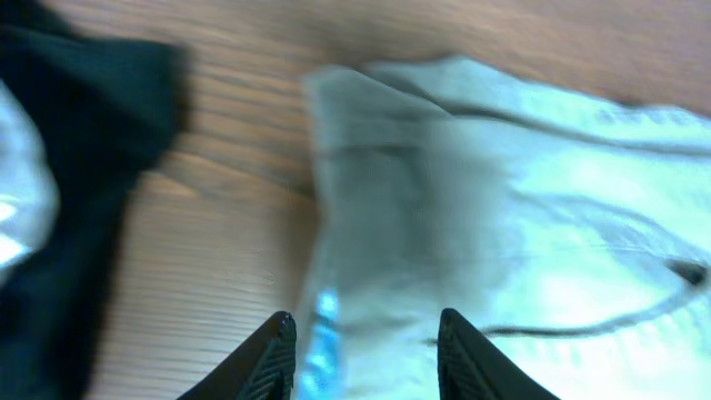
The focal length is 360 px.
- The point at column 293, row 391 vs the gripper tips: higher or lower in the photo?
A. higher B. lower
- B
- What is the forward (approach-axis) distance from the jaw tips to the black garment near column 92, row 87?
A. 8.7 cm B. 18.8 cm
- A
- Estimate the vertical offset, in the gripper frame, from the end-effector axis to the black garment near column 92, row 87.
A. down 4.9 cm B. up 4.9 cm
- B
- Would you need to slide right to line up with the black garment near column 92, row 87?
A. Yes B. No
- B
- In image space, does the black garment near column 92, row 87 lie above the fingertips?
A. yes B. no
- A
